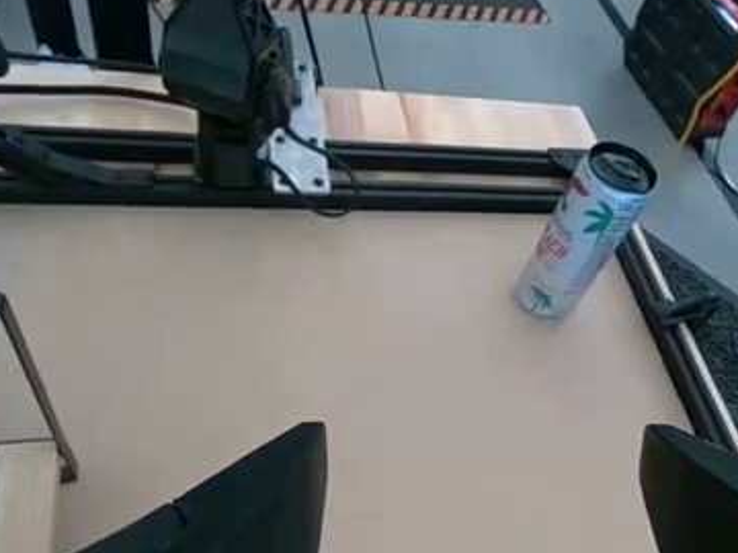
the silver canned beverage at pixel (x=613, y=179) depth from viewpoint - 0.478m
the silver canned beverage at pixel (x=613, y=179) left/right of gripper - right
